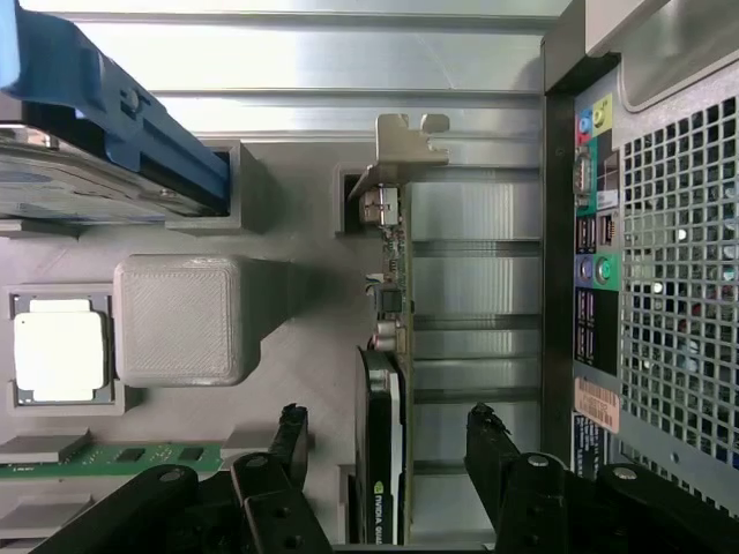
Query: What's the camera depth reading for the spot at (485,305) in centimetres?
Result: ~24.4 centimeters
Query: Say the depth of the spot at (625,252). Answer in centimetres.
Result: ~18.6 centimeters
Query: Tell me the depth offset from the spot at (193,204) to the spot at (597,246). Answer in centimetres.
Result: ~3.4 centimeters
Query: Depth of the spot at (58,294) from the viewer in centimetres?
Result: ~21.9 centimeters
Query: Pick the farther one: the spot at (311,24) or the spot at (601,17).
Result: the spot at (311,24)
Query: Give the 3D distance separating the spot at (193,204) and the spot at (58,294). Answer in centimetres.
Result: ~10.3 centimeters
